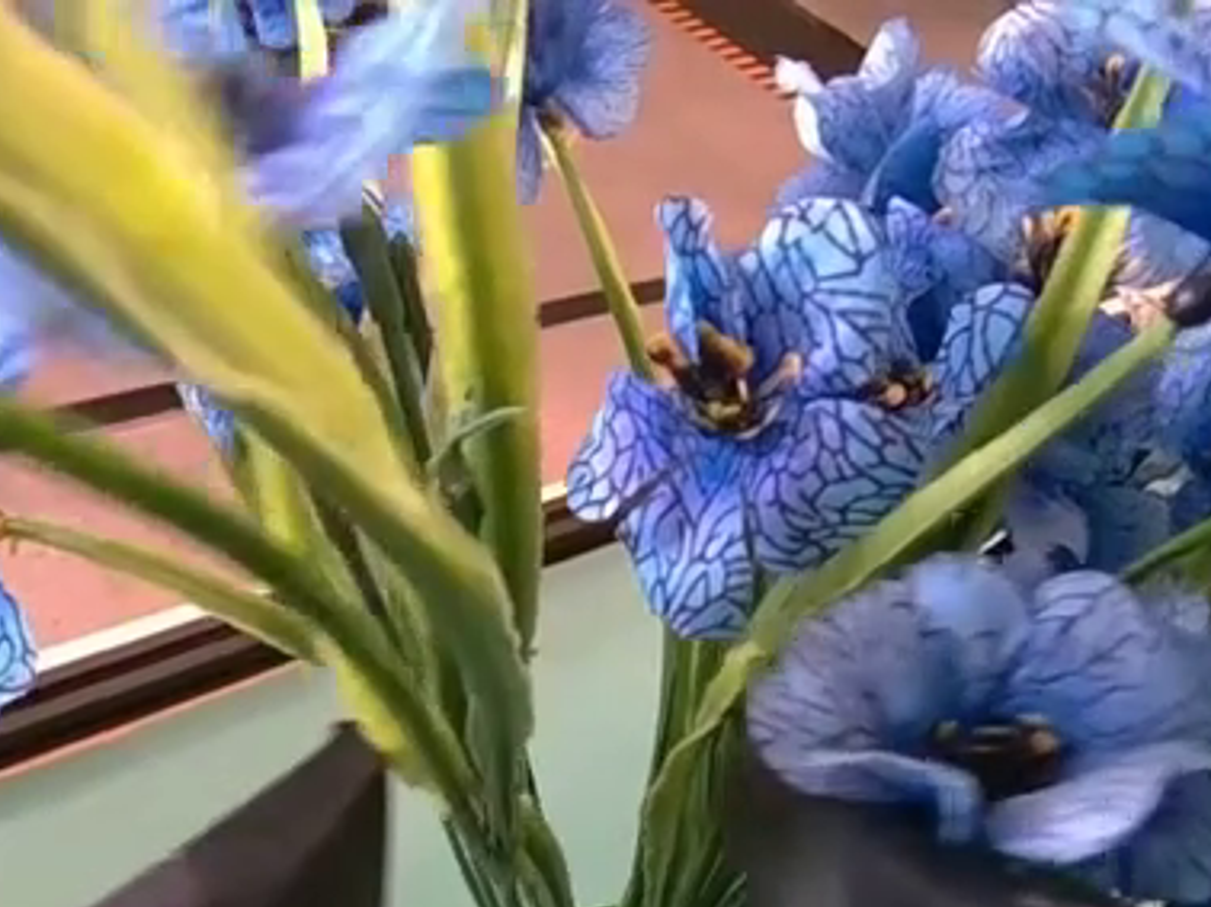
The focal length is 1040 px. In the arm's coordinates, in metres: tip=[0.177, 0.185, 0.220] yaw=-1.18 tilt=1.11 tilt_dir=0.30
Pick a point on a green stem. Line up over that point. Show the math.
Green stem: at (1180, 549)
Where the gripper would land: below the picture
Offset right in the picture ≈ 0.047 m
Offset up in the picture ≈ 0.003 m
Picture right, in the arm's axes = (cos(yaw), sin(yaw)) = (cos(-1.18), sin(-1.18)) = (0.381, -0.925)
Picture up, in the arm's axes = (-sin(yaw), cos(yaw)) = (0.925, 0.381)
Move = offset right × picture right + offset up × picture up = 0.047 × (0.381, -0.925) + 0.003 × (0.925, 0.381) = (0.021, -0.042) m
New position = tip + move = (0.177, 0.185) + (0.021, -0.042) = (0.198, 0.143) m
Distance to move = √(0.021² + (-0.042)²) = 0.047 m
Lined up before the move (within 0.02 m)? 0.047 ≥ 0.02, so no
